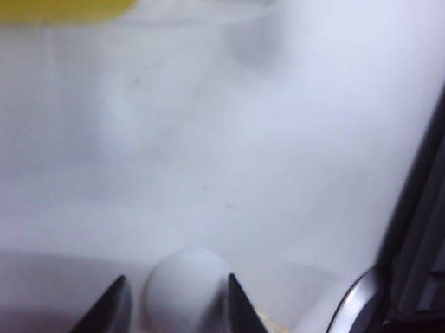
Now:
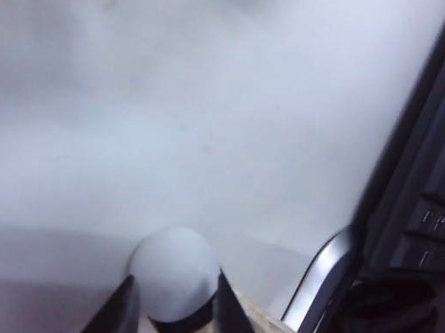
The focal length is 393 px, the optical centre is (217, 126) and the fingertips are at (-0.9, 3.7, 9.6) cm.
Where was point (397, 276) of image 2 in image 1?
[426, 317]
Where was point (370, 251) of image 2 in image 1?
[397, 295]
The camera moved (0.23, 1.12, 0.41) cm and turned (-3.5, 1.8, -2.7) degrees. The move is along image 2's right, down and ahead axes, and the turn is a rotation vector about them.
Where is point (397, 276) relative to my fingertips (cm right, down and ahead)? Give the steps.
Same point in image 1: (426, 317)
Lens distortion: small
Corrected for the turn = (426, 317) rotated by (3.5, -1.8, 2.7) degrees = (397, 294)
Parallax in y = 294 - 276 = 18 px
Pixels from centre = 294 - 126 = 168 px
Depth = (focal length × move down - pixels from centre × move ahead) / parallax = (393 × 1.12 - 168 × 0.41) / 18 = (440.16 - 68.88) / 18 = 371.28 / 18 = 20.6 cm
Right of the camera = (x - centre x) × depth / focal length = (397 - 217) × 20.6 / 393 = 9.4 cm
Down from the camera = (y - centre y) × depth / focal length = (276 - 126) × 20.6 / 393 = 7.9 cm
From the fingertips = (right, down, depth) - fingertips = (9.4, 7.9, 20.6) - (-0.9, 3.7, 9.6) = (10.3, 4.2, 11.0) cm
Would closing now pinch that exact spot? no
